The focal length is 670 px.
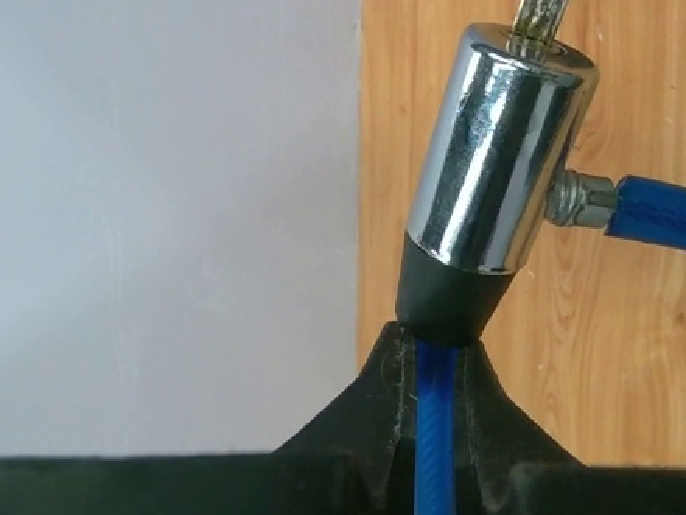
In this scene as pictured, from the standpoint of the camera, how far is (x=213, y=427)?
69.7 cm

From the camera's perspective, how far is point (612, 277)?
0.390m

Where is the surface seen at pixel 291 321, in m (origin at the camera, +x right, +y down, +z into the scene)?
(-0.051, 0.067, 0.718)

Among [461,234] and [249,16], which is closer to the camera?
[461,234]

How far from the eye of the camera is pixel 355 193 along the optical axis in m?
0.730

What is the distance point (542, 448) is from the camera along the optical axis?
0.081 m

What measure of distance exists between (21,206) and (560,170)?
58.0cm

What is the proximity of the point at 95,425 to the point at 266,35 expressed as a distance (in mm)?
401

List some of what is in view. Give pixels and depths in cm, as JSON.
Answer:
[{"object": "chrome cylinder", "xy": [498, 153], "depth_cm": 11.2}]

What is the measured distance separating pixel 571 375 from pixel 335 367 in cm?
35.7

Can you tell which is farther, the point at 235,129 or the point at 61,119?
the point at 235,129

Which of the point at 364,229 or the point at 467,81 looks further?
the point at 364,229

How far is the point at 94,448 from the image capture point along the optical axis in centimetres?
65.3

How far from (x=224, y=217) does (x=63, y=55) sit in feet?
0.634

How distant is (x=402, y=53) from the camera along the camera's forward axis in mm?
628

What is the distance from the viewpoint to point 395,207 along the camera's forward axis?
2.123 feet

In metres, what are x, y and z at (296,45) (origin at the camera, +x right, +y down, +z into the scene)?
(-0.044, -0.212, 0.687)

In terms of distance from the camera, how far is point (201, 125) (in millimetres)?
659
